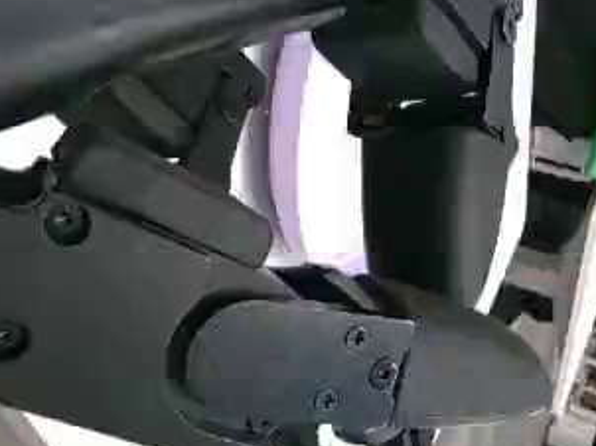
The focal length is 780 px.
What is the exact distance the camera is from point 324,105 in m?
0.336

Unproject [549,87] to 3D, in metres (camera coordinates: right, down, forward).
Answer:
(0.343, -0.185, 1.024)

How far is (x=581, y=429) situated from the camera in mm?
5228

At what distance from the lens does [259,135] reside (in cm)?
32.5

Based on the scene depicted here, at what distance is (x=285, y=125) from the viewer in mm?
304

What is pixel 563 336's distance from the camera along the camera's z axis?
4.632ft

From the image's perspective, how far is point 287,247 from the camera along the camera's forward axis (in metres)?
0.363

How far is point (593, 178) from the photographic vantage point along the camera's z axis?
42.69 inches

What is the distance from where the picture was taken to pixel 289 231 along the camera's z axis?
34.4 centimetres

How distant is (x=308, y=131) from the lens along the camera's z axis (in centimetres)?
31.7
